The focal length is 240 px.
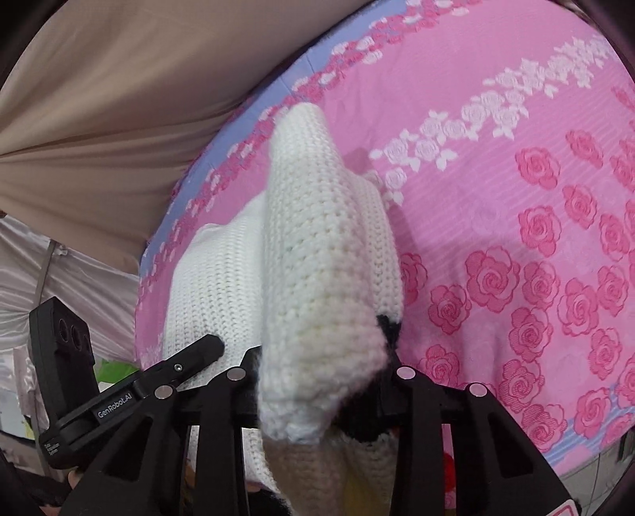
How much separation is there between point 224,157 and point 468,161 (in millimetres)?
482

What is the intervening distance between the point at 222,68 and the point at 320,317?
596mm

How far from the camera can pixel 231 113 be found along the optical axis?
1.890 feet

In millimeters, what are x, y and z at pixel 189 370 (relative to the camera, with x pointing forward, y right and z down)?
(125, -79, 63)

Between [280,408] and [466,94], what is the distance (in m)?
0.27

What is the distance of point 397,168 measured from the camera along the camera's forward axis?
19.2 centimetres

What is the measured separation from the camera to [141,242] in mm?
831

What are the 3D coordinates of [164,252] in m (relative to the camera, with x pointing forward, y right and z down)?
(0.592, -0.433, -0.039)

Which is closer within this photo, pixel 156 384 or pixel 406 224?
pixel 156 384

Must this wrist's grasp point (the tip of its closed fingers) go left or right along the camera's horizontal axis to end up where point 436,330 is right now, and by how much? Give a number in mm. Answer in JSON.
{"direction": "right", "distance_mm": 76}

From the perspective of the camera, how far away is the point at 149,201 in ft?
2.38

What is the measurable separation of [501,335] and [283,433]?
132 millimetres

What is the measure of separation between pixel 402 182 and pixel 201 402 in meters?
0.20

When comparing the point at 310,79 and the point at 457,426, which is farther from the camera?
the point at 310,79

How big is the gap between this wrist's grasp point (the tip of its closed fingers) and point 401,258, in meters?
0.09

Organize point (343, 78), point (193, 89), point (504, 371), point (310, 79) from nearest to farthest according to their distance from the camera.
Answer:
point (504, 371) → point (343, 78) → point (310, 79) → point (193, 89)

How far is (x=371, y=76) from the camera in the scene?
244 millimetres

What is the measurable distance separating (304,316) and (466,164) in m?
0.17

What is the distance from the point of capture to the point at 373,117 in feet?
0.73

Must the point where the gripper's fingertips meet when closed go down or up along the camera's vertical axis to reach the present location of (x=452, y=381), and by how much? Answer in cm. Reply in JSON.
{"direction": "down", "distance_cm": 3.6}

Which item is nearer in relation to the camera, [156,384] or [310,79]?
[156,384]

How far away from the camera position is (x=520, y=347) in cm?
10.4

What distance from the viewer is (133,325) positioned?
0.74m

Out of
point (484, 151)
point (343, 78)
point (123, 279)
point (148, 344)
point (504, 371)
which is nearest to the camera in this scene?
point (504, 371)

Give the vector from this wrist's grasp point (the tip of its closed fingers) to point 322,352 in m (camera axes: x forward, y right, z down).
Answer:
(-0.049, 0.000, -0.007)

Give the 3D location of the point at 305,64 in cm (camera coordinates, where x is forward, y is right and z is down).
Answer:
(36.8, -2.7, -40.7)

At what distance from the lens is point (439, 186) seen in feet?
0.54
